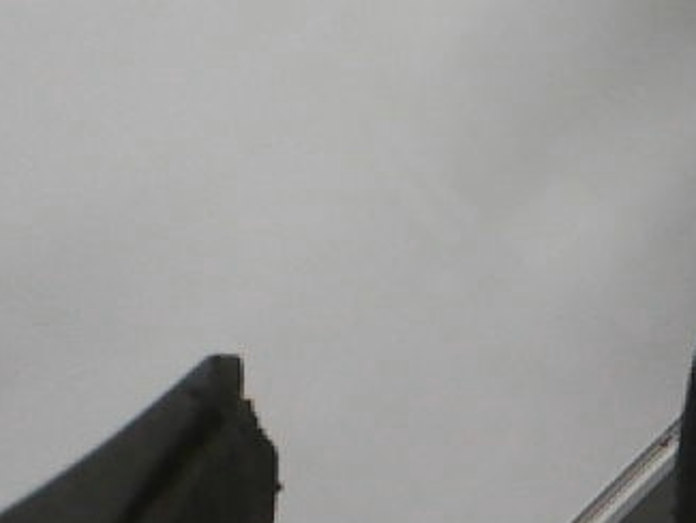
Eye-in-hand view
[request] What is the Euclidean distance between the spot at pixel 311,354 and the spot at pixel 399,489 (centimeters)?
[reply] The estimated distance from the spot at pixel 399,489 to the spot at pixel 311,354 is 7.1cm.
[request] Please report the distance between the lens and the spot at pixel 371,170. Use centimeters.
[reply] The spot at pixel 371,170 has a depth from the camera of 37.0cm.
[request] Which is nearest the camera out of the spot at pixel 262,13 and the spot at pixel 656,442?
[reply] Measured from the camera, the closer of the spot at pixel 262,13 and the spot at pixel 656,442 is the spot at pixel 262,13.
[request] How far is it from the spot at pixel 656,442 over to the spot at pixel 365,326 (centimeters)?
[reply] Measured point to point, the spot at pixel 656,442 and the spot at pixel 365,326 are 15.6cm apart.
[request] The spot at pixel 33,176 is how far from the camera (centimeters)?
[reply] The depth of the spot at pixel 33,176 is 32.8cm.
